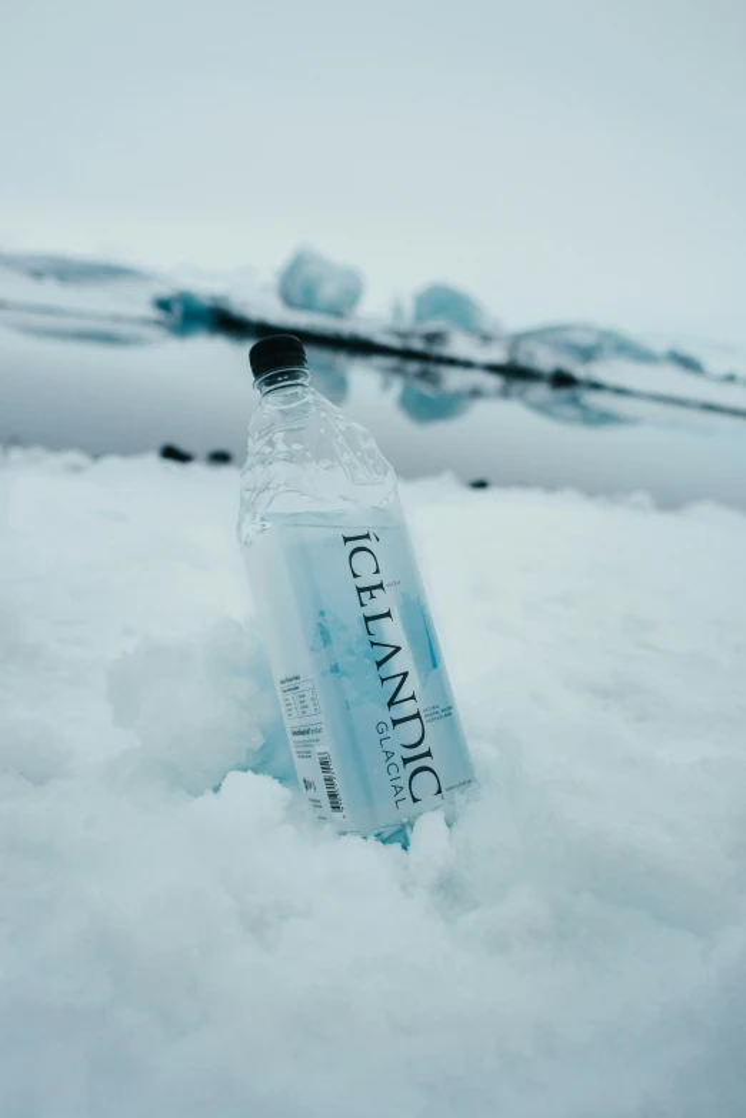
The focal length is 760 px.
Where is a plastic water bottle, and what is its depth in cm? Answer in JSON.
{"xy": [342, 608], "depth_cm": 37.4}
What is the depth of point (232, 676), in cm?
42.2
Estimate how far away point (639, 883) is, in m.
0.338
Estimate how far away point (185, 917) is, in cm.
30.4
